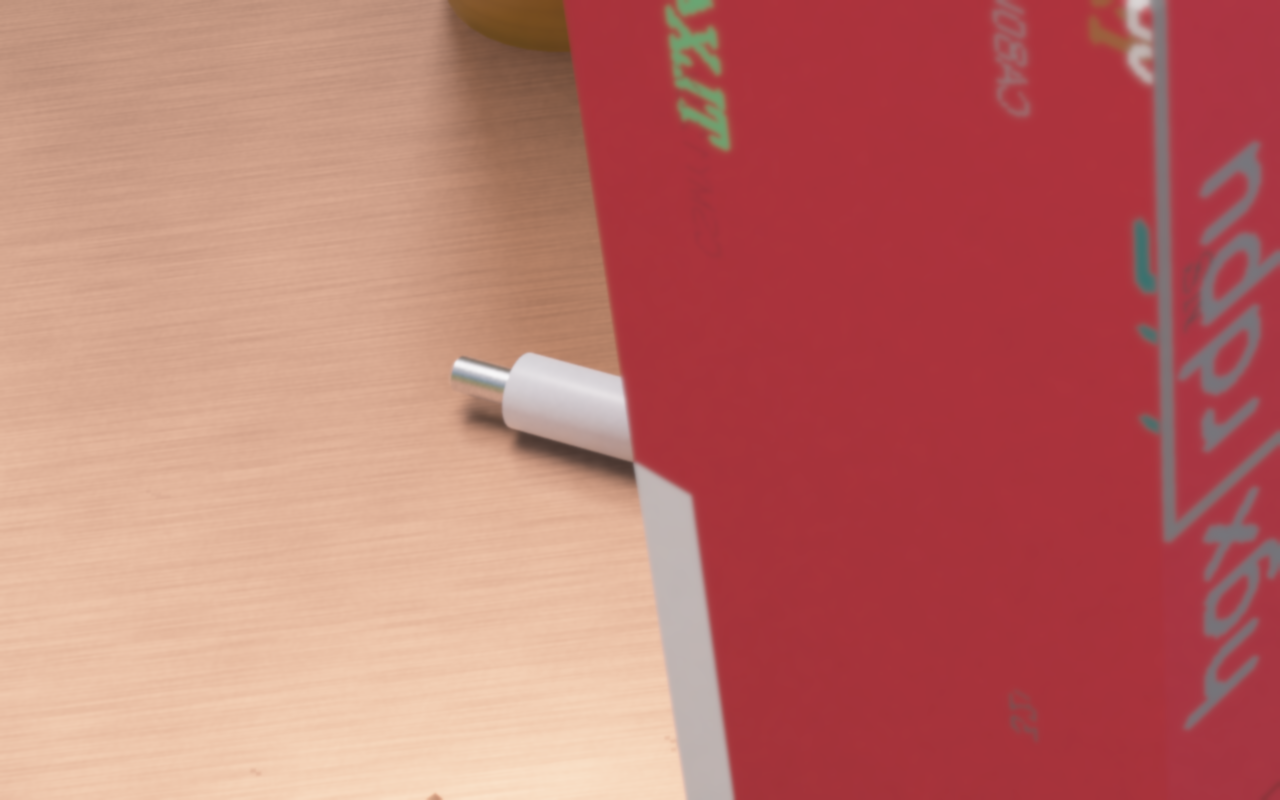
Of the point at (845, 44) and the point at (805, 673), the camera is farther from the point at (805, 673).
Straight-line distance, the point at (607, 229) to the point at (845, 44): 5.0 centimetres.
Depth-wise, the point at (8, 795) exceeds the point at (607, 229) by 15.9 centimetres.
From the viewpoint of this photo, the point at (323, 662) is 52.4 centimetres away.
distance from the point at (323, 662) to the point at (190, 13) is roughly 15.3 centimetres
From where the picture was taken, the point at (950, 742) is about 36.2 centimetres away.
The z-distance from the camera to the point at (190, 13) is 63.5 centimetres.
